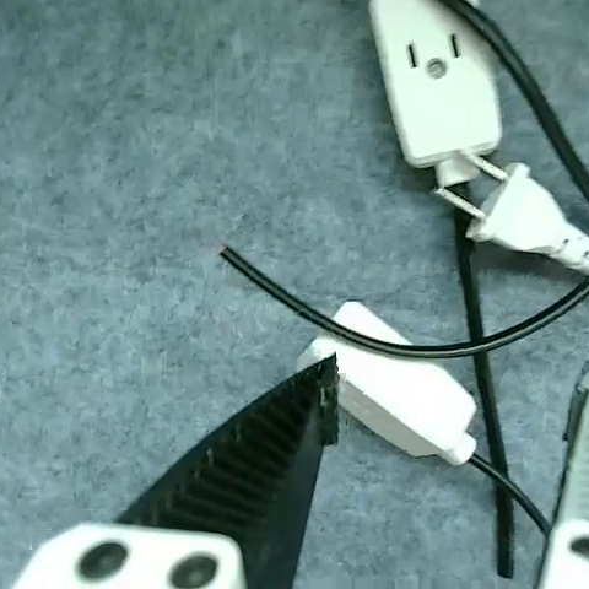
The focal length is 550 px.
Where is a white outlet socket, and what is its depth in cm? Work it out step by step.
Position in the image: (435, 80)
Edge pixels: (388, 97), (493, 75)
Apparent size = √((493 − 388)² + (97 − 75)²) = 107 px
Physical size ≈ 2.9 cm
Distance from the camera = focal length × physical size ÷ apparent size = 550 × 2.9 ÷ 107 = 14.9 cm
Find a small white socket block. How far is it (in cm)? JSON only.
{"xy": [396, 393], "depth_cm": 15.8}
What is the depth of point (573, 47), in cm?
16.5
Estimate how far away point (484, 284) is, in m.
0.172
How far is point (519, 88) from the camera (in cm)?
15.3
